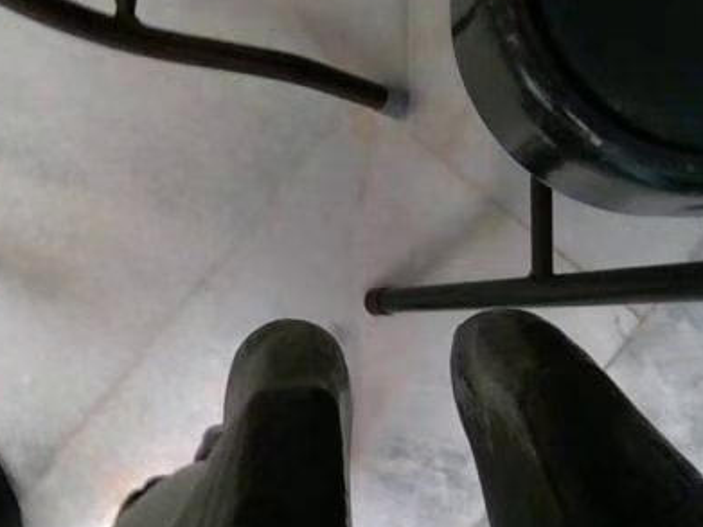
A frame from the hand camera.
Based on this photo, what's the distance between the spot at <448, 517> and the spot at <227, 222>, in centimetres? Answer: 32.4cm
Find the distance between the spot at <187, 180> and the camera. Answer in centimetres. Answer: 63.5cm
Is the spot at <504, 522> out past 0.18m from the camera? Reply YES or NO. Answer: NO
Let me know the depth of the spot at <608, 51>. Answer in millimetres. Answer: 227mm
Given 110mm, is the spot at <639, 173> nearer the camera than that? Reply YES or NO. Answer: NO
